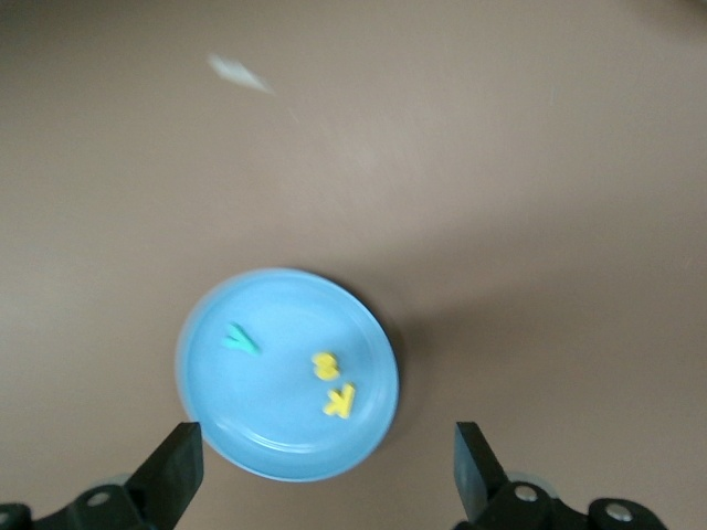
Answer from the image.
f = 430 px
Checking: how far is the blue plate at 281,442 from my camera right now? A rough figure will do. Roughly 16 inches from the viewpoint.
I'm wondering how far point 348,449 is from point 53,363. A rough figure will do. Roughly 12 inches.
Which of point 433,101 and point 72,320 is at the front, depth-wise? I'd say point 433,101.
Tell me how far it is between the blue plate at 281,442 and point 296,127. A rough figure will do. Somewhere around 11 inches.
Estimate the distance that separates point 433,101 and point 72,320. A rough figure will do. About 15 inches, straight-line.
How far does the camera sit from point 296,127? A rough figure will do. It's roughly 14 inches from the lens.
